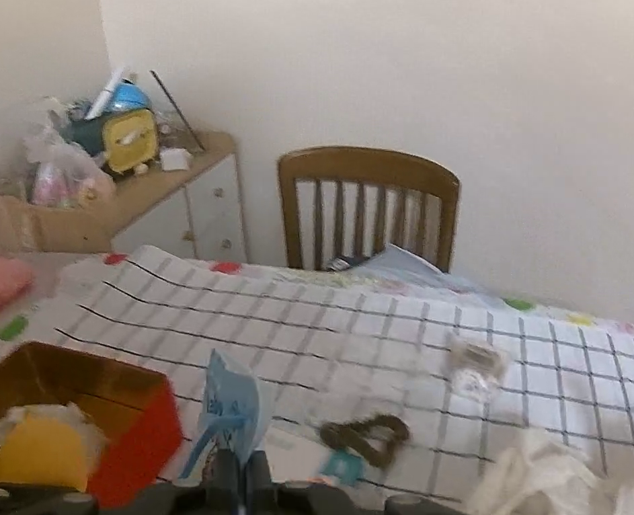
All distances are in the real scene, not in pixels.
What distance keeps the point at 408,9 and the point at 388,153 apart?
35.2 cm

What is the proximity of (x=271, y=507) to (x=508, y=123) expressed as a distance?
1179 mm

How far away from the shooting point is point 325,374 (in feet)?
1.525

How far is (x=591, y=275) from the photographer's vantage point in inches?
47.17

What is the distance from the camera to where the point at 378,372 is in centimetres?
46.7

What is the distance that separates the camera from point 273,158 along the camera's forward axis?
1.279m

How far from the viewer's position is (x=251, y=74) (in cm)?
119.2

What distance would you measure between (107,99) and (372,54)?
2.077 ft

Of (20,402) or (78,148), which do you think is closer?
(20,402)

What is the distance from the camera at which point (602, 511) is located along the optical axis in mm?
285

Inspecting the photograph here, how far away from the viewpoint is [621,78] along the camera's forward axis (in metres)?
0.979

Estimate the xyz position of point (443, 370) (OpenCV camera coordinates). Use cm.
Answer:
(12.5, 10.5, 46.9)

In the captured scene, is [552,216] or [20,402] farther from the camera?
[552,216]

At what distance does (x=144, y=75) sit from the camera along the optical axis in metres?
1.237

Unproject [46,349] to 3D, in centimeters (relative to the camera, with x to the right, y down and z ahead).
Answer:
(-25.2, 8.0, 41.3)

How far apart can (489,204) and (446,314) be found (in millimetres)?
733

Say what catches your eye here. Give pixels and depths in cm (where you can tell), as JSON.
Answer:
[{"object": "brown hair tie", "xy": [364, 438]}, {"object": "red box", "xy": [132, 458], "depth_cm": 31.5}, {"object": "white crumpled cloth", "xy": [536, 485], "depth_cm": 30.6}, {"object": "small packet", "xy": [475, 360], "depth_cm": 44.0}]

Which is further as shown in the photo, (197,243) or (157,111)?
(157,111)
